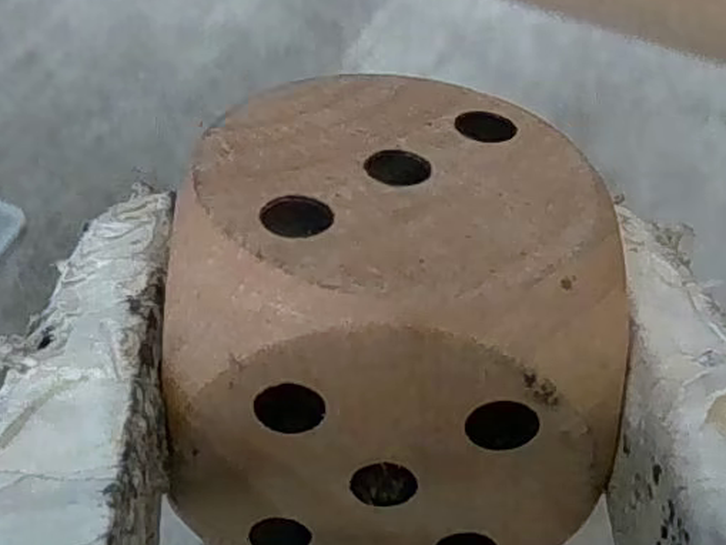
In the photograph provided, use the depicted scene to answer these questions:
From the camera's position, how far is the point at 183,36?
42.75 inches

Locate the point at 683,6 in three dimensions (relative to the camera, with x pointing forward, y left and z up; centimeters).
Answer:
(110.1, -37.0, 30.9)

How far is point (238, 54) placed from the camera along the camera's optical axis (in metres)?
1.063

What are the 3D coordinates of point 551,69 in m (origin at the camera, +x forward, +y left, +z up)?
(1.040, -0.205, 0.224)

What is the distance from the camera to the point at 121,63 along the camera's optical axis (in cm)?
106.3

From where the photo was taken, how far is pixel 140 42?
1.082 metres

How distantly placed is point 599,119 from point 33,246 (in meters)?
0.607

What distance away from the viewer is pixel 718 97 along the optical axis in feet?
3.387

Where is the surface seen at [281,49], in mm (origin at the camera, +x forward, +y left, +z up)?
(1067, 98, 258)

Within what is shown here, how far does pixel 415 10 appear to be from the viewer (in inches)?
43.34

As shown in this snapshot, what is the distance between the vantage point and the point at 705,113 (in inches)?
40.05

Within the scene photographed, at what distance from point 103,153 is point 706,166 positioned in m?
0.632

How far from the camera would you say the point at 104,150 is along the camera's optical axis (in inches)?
38.64

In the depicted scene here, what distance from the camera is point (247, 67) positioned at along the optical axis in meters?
1.048
